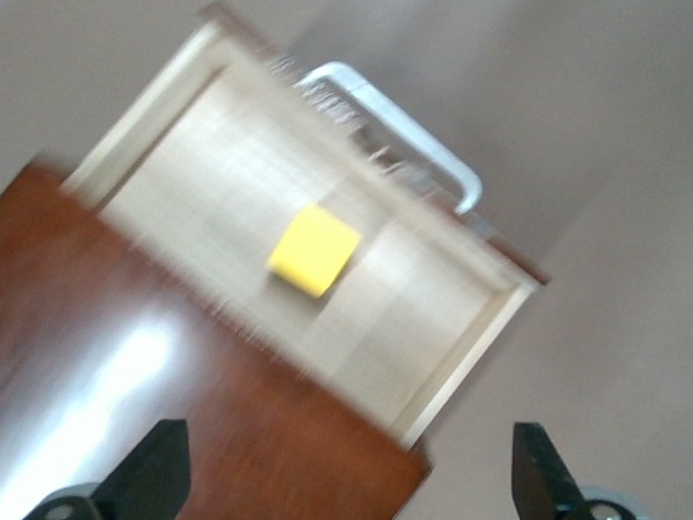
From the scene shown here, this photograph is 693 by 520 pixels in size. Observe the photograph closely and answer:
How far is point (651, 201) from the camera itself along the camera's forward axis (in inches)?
22.87

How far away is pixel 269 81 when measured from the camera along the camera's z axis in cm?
44.5

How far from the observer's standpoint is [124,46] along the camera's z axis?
579 millimetres

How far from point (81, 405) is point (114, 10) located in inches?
16.25

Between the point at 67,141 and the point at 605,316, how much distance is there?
602mm

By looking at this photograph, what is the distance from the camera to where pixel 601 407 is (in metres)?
0.591

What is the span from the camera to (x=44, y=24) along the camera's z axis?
57.9cm

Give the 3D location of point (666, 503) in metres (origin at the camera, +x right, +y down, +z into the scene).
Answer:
(0.358, 0.272, 0.594)

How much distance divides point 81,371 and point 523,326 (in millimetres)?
423

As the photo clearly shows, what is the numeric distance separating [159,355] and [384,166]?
209 mm

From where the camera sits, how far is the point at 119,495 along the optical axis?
0.120m

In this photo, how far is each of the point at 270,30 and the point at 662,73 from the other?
43.0 cm

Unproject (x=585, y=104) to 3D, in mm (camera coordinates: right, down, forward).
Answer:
(261, -170, 578)

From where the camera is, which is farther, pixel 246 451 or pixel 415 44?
pixel 415 44

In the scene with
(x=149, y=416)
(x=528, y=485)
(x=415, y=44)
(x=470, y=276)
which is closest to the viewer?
(x=528, y=485)

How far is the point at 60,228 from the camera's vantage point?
37.2 cm

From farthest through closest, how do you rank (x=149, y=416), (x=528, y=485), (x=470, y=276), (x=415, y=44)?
(x=415, y=44) > (x=470, y=276) > (x=149, y=416) > (x=528, y=485)

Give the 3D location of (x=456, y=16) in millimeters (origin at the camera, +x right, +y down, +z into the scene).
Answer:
(118, -262, 576)

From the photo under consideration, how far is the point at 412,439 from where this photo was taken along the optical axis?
1.324ft

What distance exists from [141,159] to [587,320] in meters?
0.474

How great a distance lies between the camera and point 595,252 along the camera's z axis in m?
0.584

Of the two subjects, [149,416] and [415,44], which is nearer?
[149,416]

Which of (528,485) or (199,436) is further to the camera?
(199,436)
